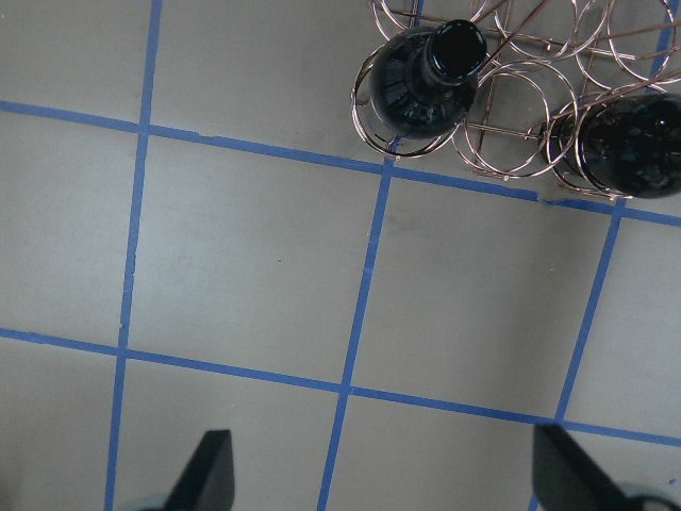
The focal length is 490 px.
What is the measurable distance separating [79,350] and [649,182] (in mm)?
549

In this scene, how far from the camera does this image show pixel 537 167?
0.483 m

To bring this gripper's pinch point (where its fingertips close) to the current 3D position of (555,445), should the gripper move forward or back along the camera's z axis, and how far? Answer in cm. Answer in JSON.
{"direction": "back", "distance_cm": 3.0}

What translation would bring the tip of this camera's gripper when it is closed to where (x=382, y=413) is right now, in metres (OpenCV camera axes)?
(0.028, 0.117, 0.379)

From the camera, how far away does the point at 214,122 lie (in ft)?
1.576

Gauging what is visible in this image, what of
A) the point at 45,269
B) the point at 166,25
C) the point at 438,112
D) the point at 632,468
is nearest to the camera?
the point at 438,112

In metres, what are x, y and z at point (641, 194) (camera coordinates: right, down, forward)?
(0.194, -0.038, 0.323)

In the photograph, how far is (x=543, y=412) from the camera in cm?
53.6

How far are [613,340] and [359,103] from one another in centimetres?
36.2

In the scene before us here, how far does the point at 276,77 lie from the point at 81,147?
0.677ft

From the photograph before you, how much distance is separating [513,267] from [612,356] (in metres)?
0.148

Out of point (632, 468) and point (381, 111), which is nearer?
point (381, 111)

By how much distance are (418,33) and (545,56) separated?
0.708ft

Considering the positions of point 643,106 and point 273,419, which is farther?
point 273,419

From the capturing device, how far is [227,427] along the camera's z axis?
0.544 meters

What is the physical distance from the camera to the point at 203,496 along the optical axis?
114 mm

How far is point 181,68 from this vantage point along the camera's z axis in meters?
0.471

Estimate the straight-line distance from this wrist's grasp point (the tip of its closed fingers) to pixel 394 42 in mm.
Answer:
254

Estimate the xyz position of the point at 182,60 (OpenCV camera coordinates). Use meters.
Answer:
(-0.157, -0.184, 0.469)

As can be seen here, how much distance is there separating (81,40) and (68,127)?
0.083 meters

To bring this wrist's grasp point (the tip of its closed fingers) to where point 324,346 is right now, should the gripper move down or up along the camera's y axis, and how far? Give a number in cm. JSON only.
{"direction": "down", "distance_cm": 4.0}

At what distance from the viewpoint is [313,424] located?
542mm

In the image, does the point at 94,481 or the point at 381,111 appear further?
the point at 94,481

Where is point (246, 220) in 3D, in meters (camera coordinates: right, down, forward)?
(-0.102, -0.032, 0.499)

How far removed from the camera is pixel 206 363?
0.530 metres

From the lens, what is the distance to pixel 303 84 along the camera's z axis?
0.472m

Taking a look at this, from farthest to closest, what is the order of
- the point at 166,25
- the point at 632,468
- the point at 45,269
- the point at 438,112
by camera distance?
the point at 632,468, the point at 45,269, the point at 166,25, the point at 438,112
